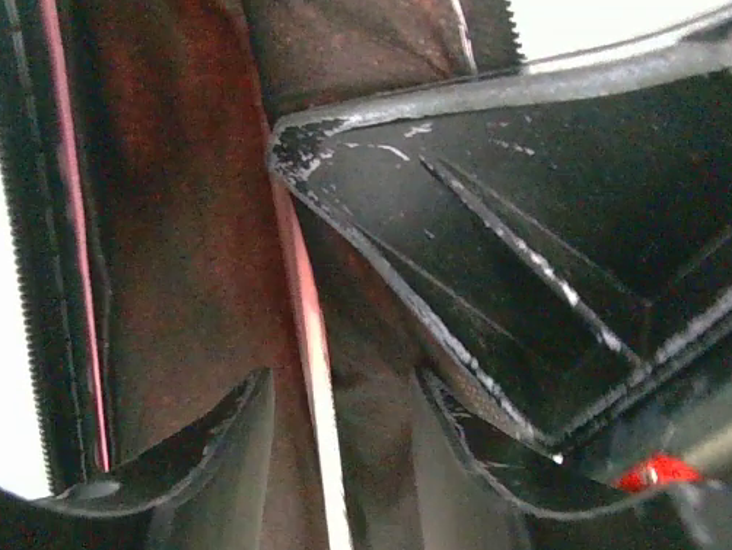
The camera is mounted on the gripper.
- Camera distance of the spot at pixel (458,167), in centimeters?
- Approx. 9.2 centimeters.
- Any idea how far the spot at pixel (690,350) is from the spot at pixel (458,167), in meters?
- Approx. 0.042 meters.
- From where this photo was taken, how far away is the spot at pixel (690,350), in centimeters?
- Approx. 6.9 centimeters.
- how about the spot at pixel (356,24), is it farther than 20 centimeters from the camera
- No.
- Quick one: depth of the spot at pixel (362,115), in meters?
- Approx. 0.099 meters.
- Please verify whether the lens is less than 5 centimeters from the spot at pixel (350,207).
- No.
